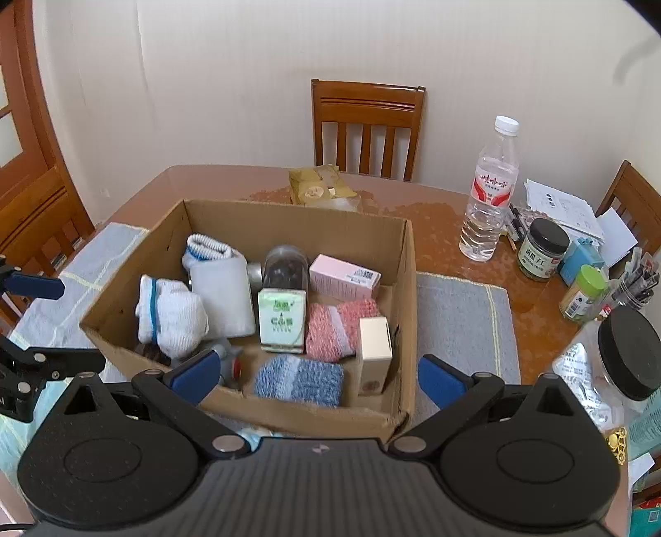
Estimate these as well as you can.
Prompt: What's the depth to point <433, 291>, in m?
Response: 0.378 metres.

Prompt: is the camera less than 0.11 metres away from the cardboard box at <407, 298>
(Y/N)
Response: N.

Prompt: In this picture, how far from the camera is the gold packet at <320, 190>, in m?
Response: 0.446 metres.

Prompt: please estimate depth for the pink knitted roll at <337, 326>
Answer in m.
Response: 0.301 metres.

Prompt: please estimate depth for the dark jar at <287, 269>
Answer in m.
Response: 0.346 metres.

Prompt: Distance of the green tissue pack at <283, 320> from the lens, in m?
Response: 0.300 metres.

